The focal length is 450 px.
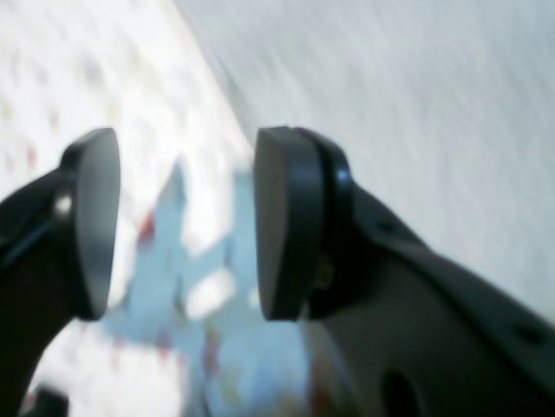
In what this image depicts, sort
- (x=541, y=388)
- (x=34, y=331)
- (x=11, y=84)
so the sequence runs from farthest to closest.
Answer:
(x=11, y=84) → (x=34, y=331) → (x=541, y=388)

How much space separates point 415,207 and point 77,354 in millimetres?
175

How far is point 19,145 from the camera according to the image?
230 millimetres

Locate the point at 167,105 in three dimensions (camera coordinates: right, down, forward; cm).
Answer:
(-5.1, -4.8, 20.3)

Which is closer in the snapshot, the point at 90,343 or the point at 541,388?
the point at 541,388

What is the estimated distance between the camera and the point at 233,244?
195mm

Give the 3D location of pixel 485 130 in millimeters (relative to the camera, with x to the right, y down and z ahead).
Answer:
(70, -27, 167)

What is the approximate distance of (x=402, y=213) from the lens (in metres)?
0.18

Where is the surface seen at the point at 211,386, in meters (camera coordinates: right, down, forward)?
(-0.030, 0.079, 0.200)

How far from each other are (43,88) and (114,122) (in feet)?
0.17

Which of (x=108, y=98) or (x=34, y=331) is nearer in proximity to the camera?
(x=34, y=331)

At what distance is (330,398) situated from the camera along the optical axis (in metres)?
0.18

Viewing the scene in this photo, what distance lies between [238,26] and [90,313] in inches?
5.59

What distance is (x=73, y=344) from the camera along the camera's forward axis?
8.59 inches

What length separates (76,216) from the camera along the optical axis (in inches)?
3.26

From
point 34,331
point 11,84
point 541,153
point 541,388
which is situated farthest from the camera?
point 11,84

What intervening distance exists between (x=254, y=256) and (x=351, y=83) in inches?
3.14

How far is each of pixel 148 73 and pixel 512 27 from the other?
0.14 meters

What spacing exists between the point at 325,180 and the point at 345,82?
103 mm

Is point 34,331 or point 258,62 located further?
point 258,62

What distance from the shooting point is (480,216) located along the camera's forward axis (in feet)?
0.55

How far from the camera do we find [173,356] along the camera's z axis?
0.670 ft

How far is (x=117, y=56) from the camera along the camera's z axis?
0.689 ft
